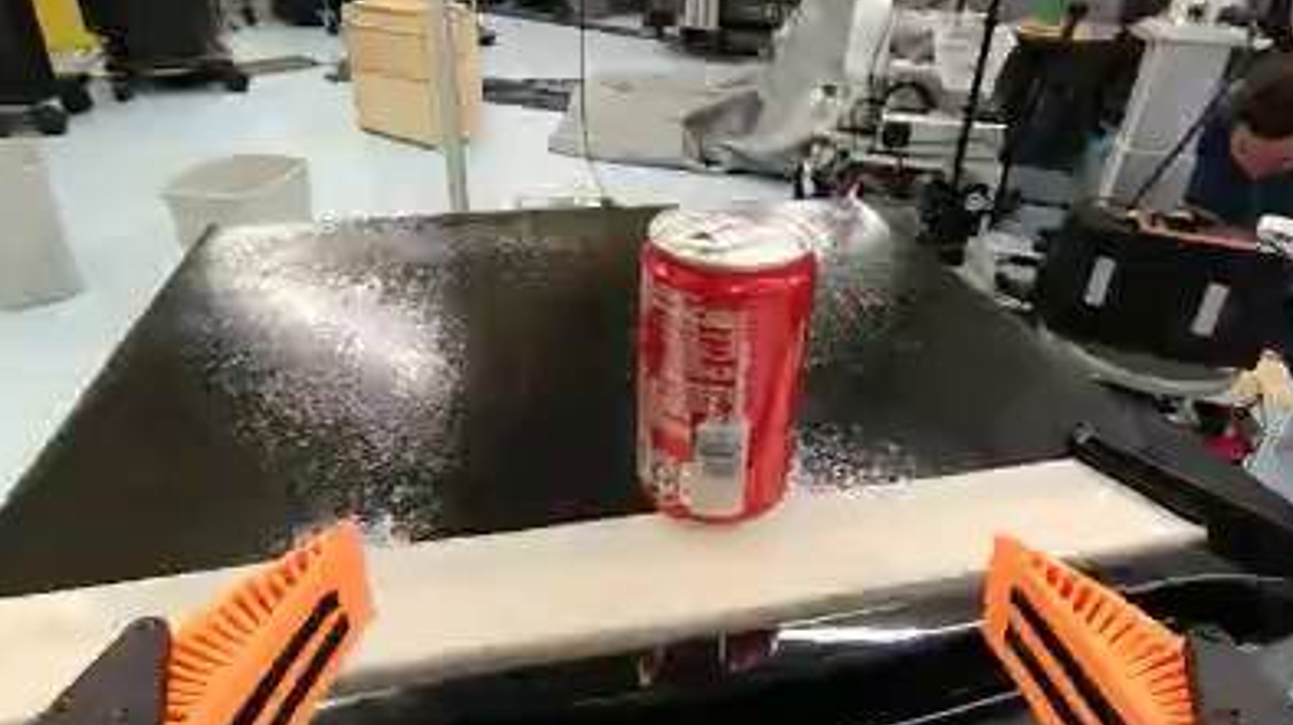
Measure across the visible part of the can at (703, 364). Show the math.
Actual size ~ 5.5 cm
Endpoints: (639, 357), (802, 375)
Apparent size = sqrt((802 - 639)**2 + (375 - 357)**2) = 164 px
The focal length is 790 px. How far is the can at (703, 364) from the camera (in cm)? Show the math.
Distance from the camera = focal length * actual size / apparent size = 790 * 5.5 / 164 = 26.5 cm
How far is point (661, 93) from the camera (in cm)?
415.4
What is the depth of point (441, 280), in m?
0.47
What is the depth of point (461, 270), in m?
0.48
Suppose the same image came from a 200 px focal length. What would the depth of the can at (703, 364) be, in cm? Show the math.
Distance from the camera = focal length * actual size / apparent size = 200 * 5.5 / 164 = 6.7 cm
